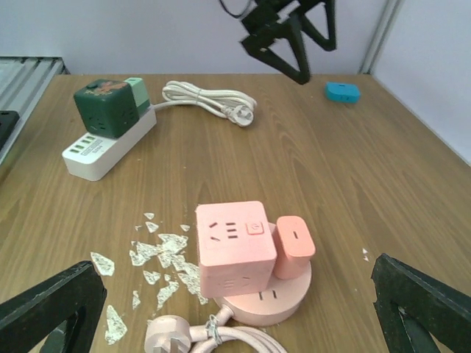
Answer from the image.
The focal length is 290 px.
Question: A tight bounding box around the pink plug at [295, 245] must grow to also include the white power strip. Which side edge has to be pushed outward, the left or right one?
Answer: left

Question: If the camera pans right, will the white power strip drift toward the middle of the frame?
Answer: no

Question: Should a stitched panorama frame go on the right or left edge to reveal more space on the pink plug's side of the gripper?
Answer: right

